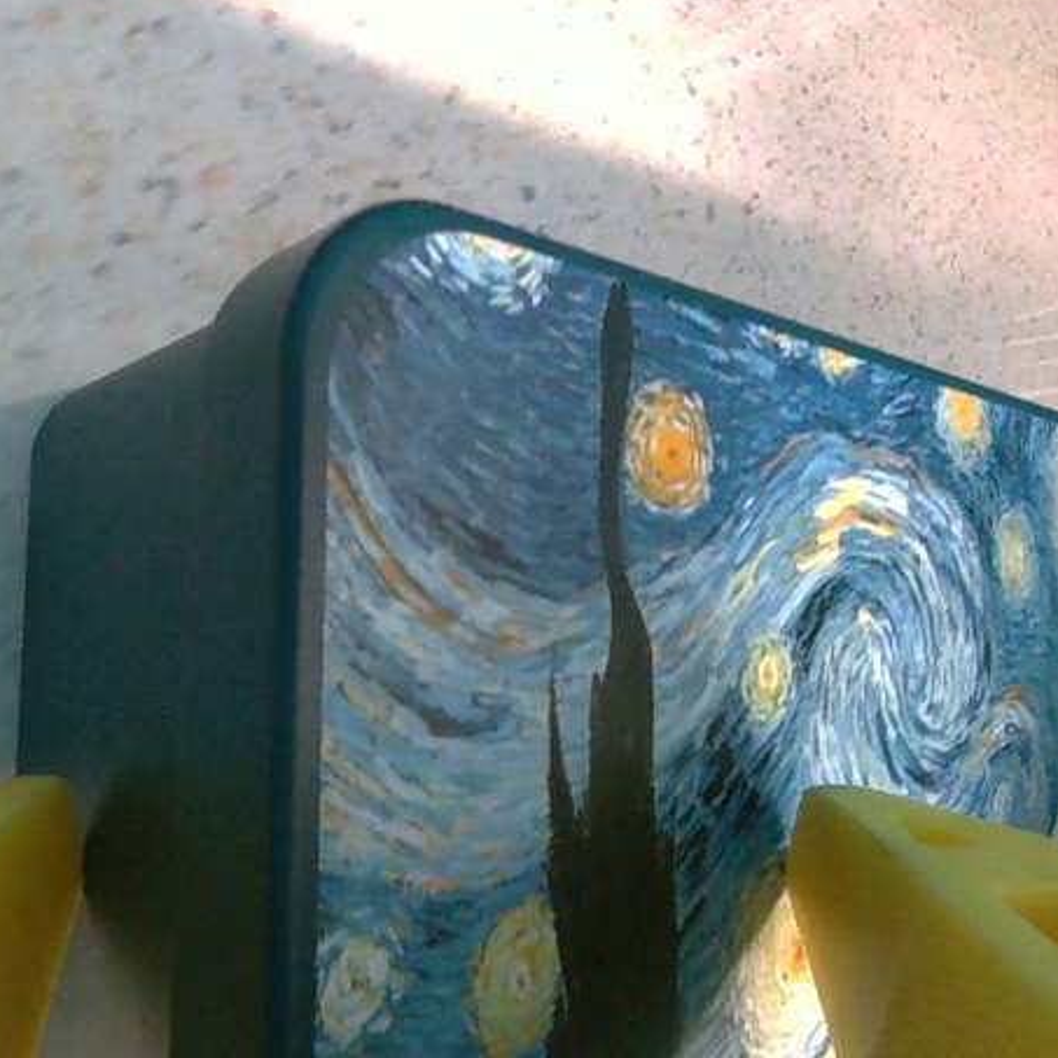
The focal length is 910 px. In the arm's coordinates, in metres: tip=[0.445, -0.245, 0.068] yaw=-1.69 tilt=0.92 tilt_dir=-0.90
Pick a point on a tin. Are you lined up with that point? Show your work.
Tin: pixel (610, 641)
Where the gripper would land if it went straight down: (435, 830)
Gap right in the image ~ -0.001 m
Gap up in the image ~ 0.020 m
Image right, in the arm's axes = (cos(yaw), sin(yaw)) = (cos(-1.69), sin(-1.69)) = (-0.119, -0.993)
Image up, in the arm's axes = (-sin(yaw), cos(yaw)) = (0.993, -0.119)
Move = gap right * image right + gap up * image up = -0.001 * (-0.119, -0.993) + 0.020 * (0.993, -0.119) = (0.020, -0.001) m
New position = tip + move = (0.445, -0.245) + (0.020, -0.001) = (0.465, -0.246) m
Length of the move = sqrt(0.020**2 + (-0.001)**2) = 0.02002 m
Lined up (within 0.02 m)? 0.02002 >= 0.02, so no
